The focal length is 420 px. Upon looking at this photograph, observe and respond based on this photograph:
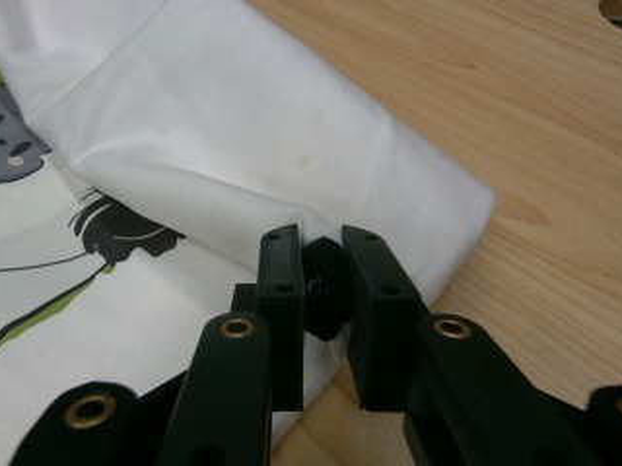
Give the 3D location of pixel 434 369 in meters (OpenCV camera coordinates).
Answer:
(0.018, 0.020, 0.064)

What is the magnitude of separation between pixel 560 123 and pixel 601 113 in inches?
0.80

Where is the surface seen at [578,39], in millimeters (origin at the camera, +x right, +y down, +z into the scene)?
(135, -98, 224)

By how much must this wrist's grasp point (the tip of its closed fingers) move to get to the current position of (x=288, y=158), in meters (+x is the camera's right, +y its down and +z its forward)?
(-0.007, -0.030, 0.021)

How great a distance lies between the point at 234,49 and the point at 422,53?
10.4 cm

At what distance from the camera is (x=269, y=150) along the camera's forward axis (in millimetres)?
137

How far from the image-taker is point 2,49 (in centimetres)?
17.8

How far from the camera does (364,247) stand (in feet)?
0.30

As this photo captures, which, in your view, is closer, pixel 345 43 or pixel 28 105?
pixel 28 105

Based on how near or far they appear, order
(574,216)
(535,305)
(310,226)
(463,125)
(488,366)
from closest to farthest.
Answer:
(488,366), (310,226), (535,305), (574,216), (463,125)

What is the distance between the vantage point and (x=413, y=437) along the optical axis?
73mm

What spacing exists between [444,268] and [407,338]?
39 millimetres

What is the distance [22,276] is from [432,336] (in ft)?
0.45

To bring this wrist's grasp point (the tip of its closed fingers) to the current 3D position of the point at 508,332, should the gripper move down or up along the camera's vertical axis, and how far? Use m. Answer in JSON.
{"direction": "down", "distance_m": 0.024}

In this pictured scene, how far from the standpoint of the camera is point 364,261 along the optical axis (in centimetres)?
8.6

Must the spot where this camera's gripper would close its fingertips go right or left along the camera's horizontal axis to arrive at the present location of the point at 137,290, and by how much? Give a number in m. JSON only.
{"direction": "left", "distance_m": 0.057}

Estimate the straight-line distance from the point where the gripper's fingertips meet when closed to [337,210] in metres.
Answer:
0.02

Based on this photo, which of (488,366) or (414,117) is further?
(414,117)

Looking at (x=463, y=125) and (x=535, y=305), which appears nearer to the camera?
(x=535, y=305)

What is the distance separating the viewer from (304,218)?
11.0 centimetres

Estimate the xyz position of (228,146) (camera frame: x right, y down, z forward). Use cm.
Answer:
(-2.8, -2.9, 14.2)

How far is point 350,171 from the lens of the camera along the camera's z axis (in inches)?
4.98

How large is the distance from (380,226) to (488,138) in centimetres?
9.4

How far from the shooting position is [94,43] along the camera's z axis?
0.18 metres

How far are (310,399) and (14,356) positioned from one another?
90 mm

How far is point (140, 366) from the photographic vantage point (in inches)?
4.73

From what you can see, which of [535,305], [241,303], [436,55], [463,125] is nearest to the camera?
[241,303]
